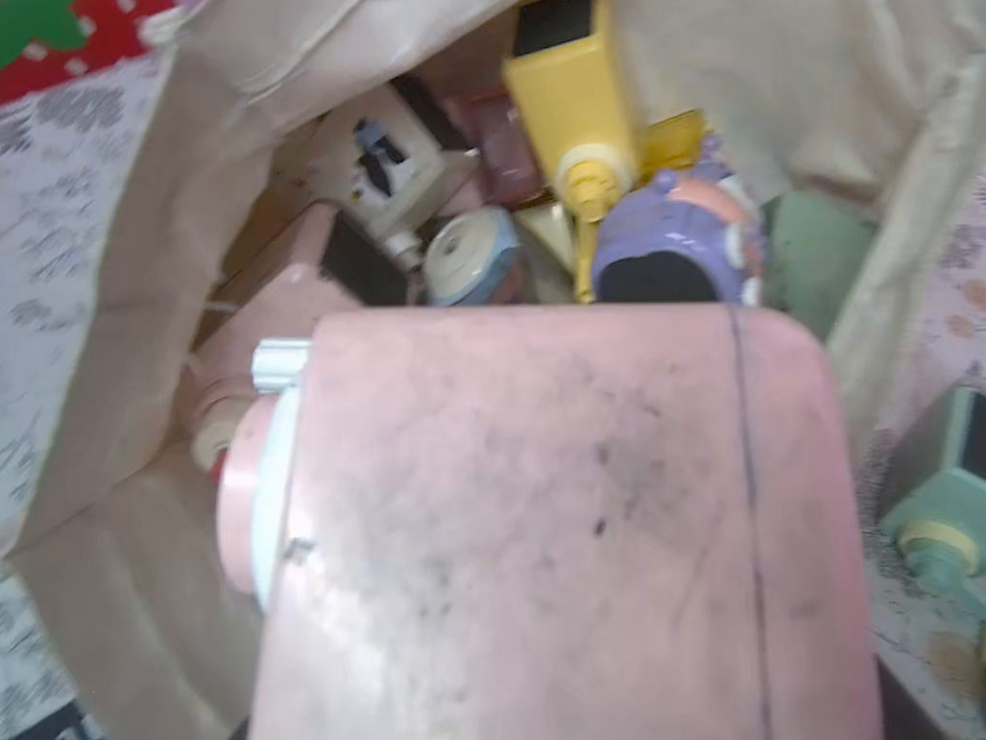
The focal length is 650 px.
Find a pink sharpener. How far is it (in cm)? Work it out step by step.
Pixel: (541, 578)
Endpoints: (264, 603), (865, 591)
Size in the image = √((865 − 264)² + (603 − 591)²) = 601 px
Real size ≈ 6.1 cm
Depth = focal length × real size ÷ size in the image = 650 × 6.1 ÷ 601 = 6.6 cm
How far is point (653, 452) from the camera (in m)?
0.070
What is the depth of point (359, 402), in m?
0.072
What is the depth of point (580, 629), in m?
0.064
